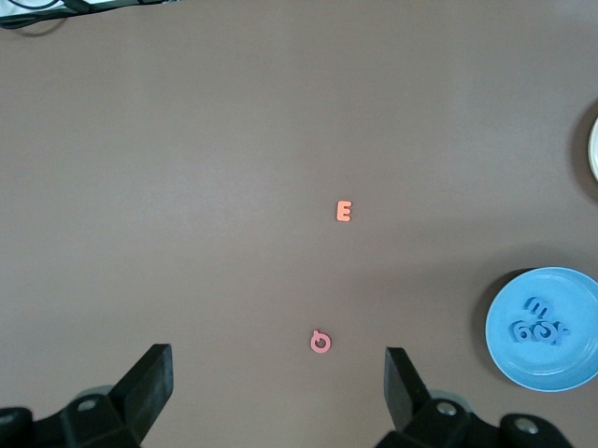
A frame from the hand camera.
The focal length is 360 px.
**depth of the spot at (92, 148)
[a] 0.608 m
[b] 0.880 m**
a

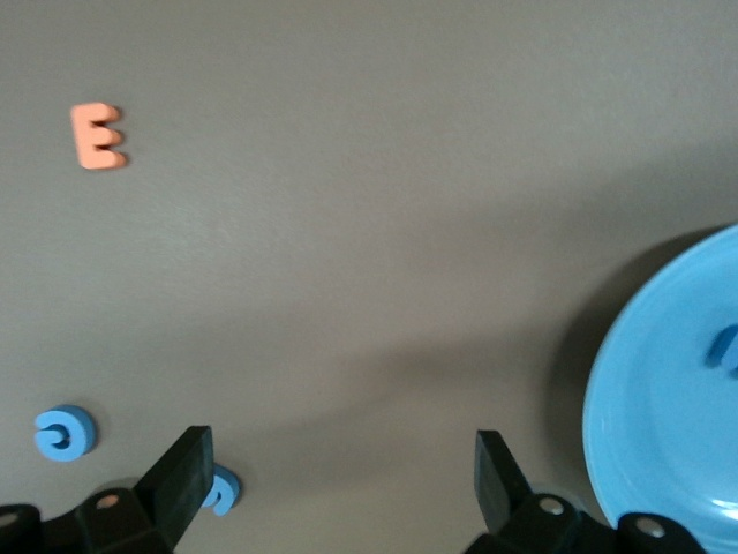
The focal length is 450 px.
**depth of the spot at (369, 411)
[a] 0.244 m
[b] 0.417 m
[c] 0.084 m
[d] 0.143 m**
a

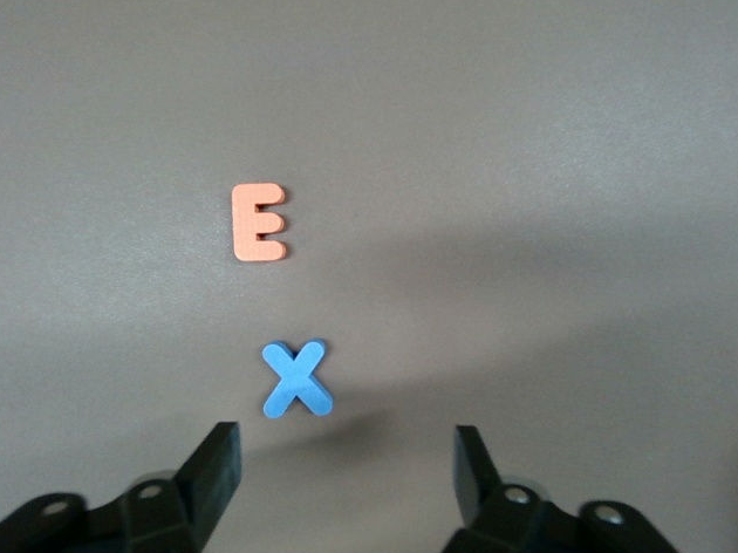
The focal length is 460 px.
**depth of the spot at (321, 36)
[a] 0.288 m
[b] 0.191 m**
b

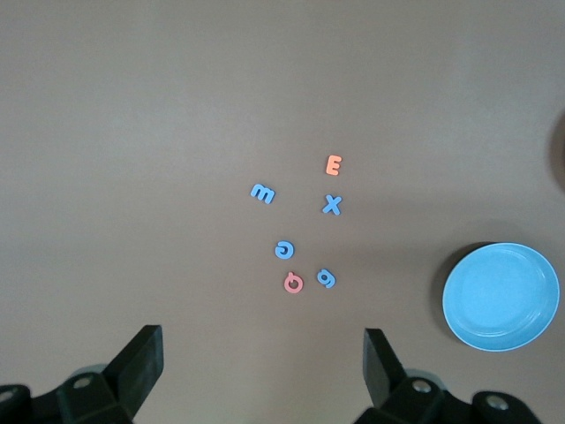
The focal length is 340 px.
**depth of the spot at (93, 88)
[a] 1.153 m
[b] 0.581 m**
b

